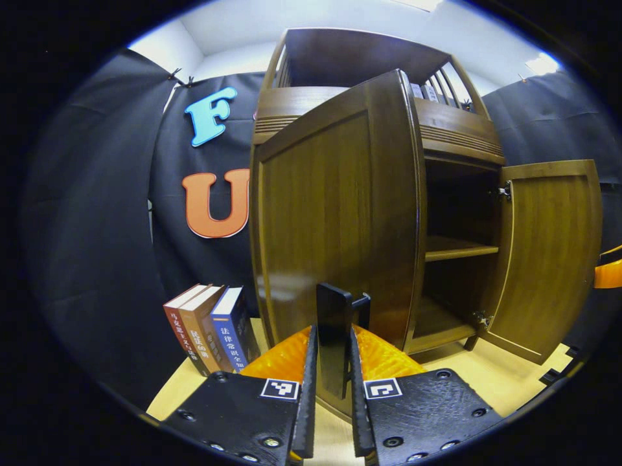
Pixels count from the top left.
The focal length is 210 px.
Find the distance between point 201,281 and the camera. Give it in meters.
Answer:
0.758 m
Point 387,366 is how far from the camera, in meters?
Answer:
0.072 m
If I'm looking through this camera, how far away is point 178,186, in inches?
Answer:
27.7 in
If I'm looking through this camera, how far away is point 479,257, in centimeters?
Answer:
40.3 cm
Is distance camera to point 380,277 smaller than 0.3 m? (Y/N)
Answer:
Y
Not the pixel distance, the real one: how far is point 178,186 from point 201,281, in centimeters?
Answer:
44.9 cm
